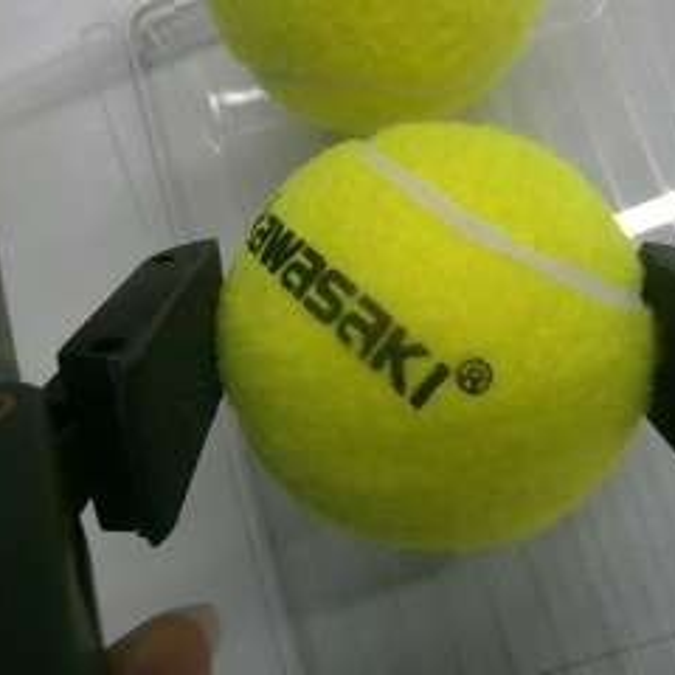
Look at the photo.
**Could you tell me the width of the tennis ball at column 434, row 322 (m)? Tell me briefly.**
About 0.066m, judging by the image.

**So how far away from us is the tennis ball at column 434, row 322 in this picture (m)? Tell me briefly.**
Somewhere near 0.081m.

